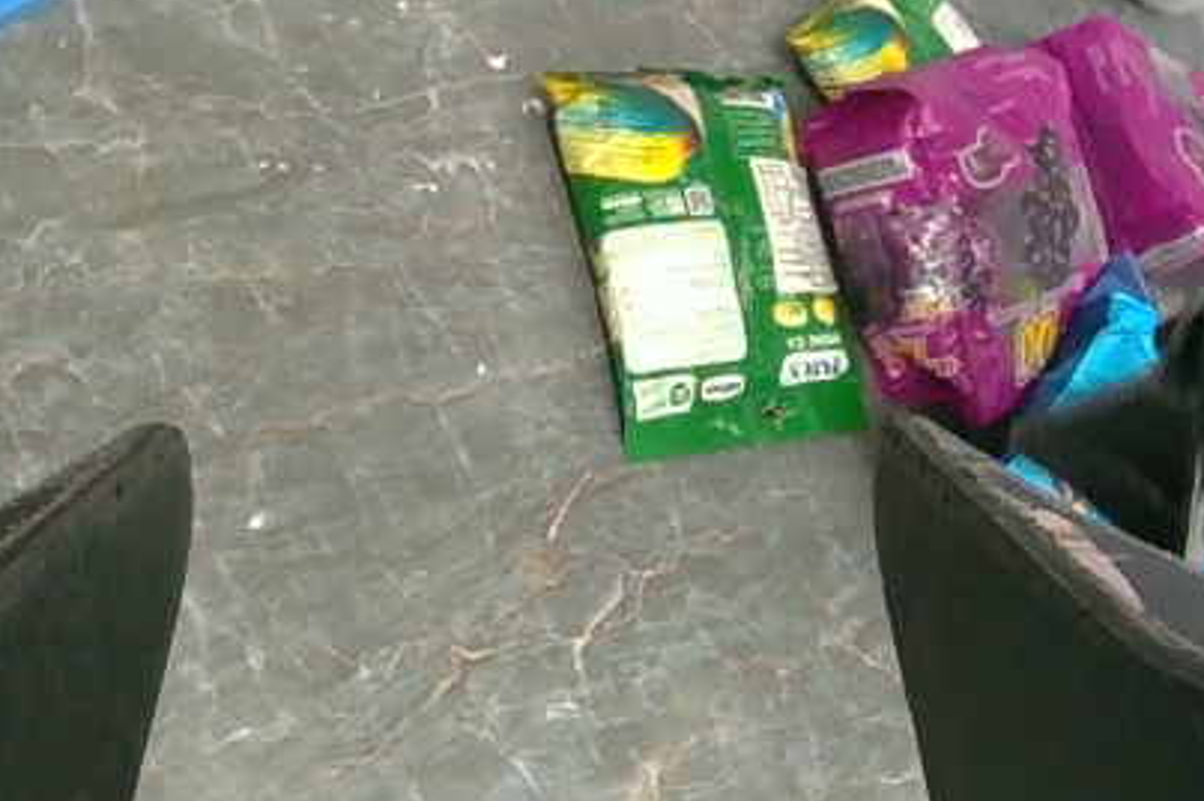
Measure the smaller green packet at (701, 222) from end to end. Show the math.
Physical size: about 15.8 cm
Edge pixels: (668, 73), (751, 443)
Size in the image = sqrt((751 - 668)^2 + (443 - 73)^2) = 379 px
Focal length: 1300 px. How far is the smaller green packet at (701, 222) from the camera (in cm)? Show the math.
Distance from the camera = focal length * physical size / size in the image = 1300 * 15.8 / 379 = 54.2 cm
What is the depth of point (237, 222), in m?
0.45
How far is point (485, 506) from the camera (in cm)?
45.6
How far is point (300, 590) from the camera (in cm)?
41.0
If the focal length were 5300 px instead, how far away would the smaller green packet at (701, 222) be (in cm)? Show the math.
Distance from the camera = focal length * physical size / size in the image = 5300 * 15.8 / 379 = 220.9 cm
